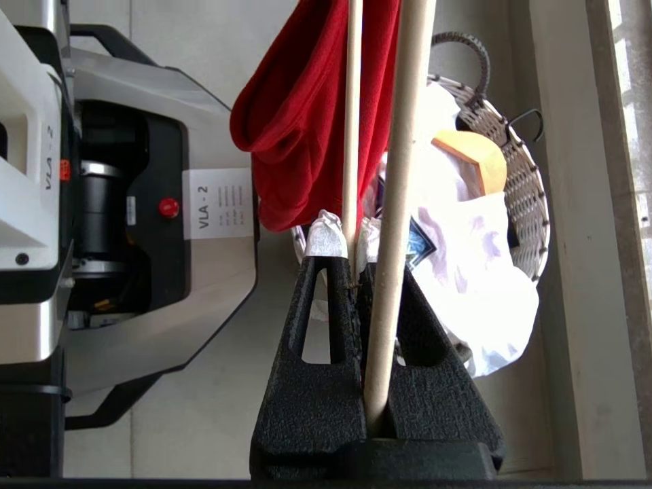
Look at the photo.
the basket at 521,184 observed depth: 25 in.
pixel 541,137 z-depth: 38 in.
sensor-to-pixel 562,312 distance: 36 in.
measured depth of pixel 605,308: 31 in.
farther object (pixel 521,54 | pixel 639,63): Pixel 521,54.
pixel 520,370 camera range: 38 in.
pixel 178,32 distance from lens: 36 in.
the basket at 521,184–pixel 541,137 distance: 16 in.
